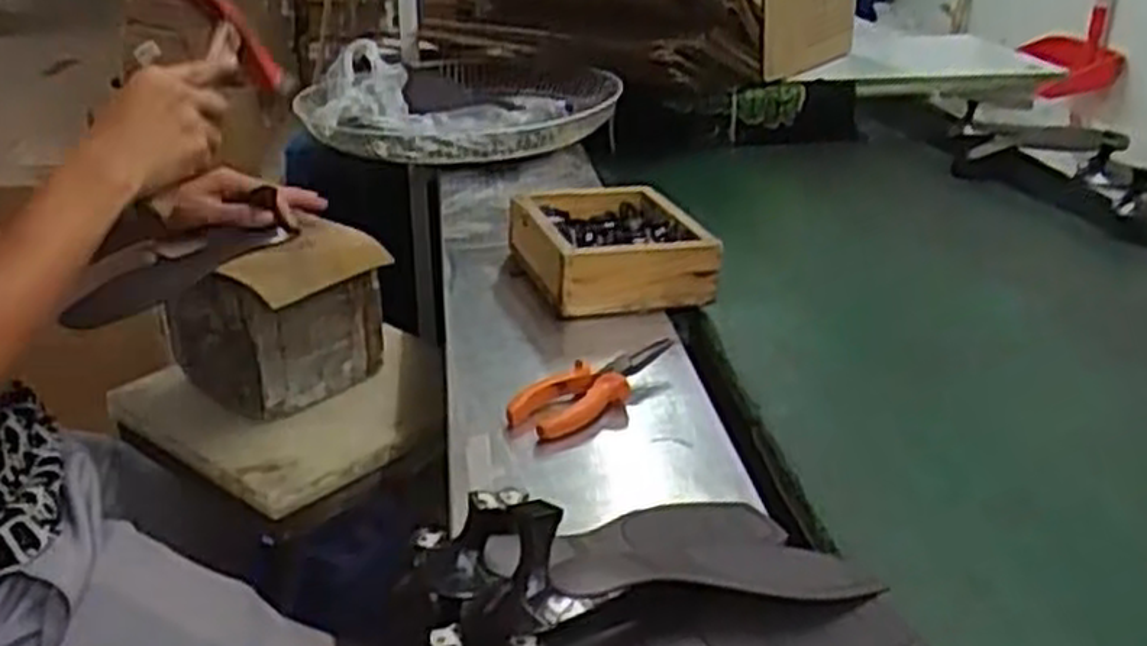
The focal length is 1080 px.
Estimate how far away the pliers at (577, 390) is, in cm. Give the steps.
Edge pixels: (507, 426), (673, 343)
Actual size parallel to the image plane ≈ 13.9 cm
Apparent size = √((673 − 507)² + (426 − 343)²) = 186 px
Depth = focal length × actual size ÷ apparent size = 1080 × 13.9 ÷ 186 = 80.7 cm
